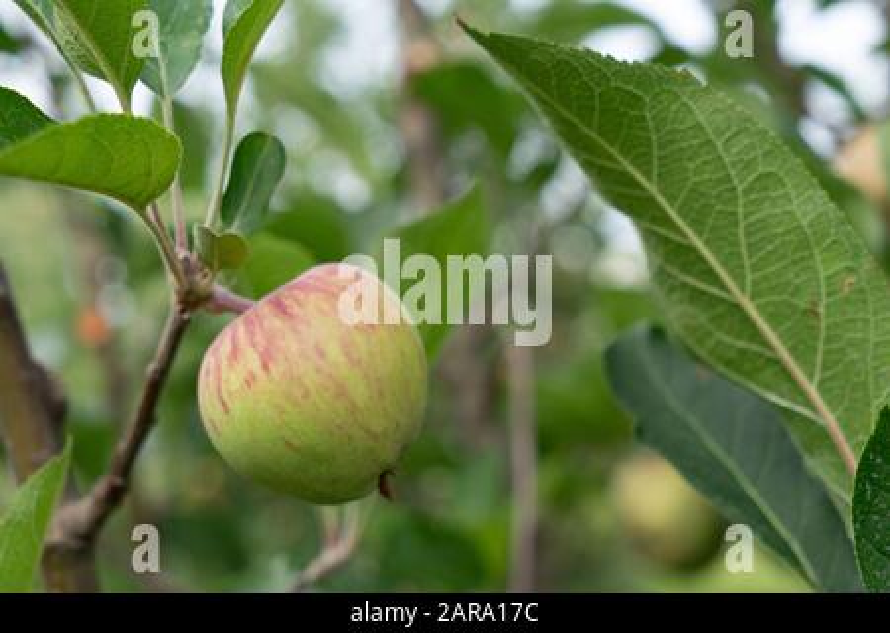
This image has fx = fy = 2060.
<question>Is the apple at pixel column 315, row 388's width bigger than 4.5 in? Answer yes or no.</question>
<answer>No.</answer>
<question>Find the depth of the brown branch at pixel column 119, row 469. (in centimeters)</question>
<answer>About 50.2 cm.</answer>
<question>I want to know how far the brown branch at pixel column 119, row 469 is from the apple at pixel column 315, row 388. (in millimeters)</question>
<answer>About 70 mm.</answer>
